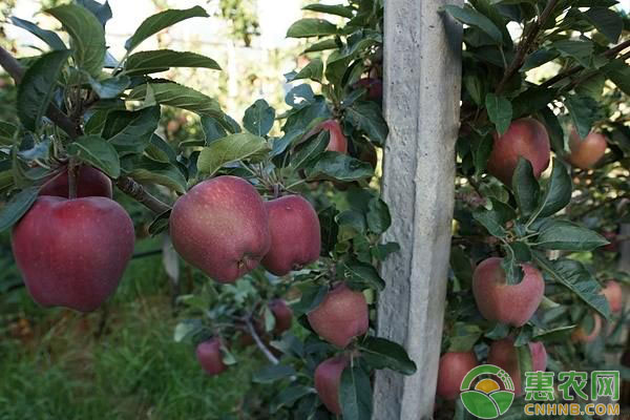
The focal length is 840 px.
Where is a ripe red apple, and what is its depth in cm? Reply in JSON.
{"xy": [72, 250], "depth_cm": 57.1}
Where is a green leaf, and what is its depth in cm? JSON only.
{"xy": [166, 61], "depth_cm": 61.3}
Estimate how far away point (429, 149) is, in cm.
72.3
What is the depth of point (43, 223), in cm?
57.1
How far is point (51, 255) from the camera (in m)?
0.571
